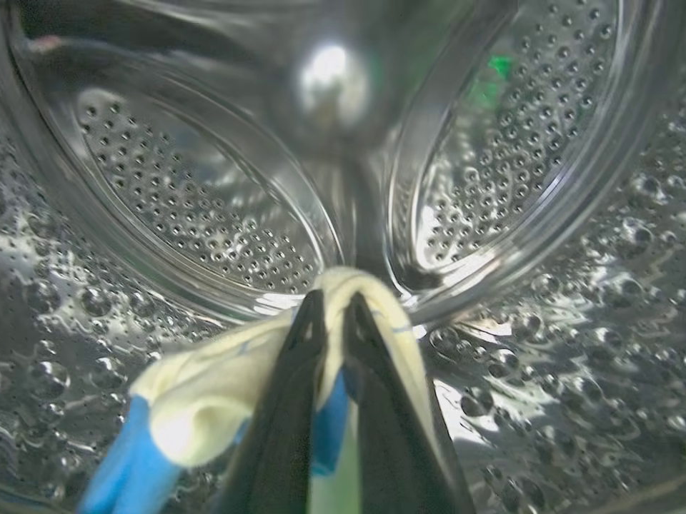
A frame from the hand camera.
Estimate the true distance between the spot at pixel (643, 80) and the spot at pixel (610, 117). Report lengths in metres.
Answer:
0.033m
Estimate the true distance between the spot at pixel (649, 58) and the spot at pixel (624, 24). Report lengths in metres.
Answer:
0.032m
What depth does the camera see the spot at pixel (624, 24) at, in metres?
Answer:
0.259m
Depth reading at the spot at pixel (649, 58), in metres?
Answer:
0.260m
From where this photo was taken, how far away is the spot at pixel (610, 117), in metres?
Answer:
0.289m
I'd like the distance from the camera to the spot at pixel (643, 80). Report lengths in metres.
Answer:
0.267m
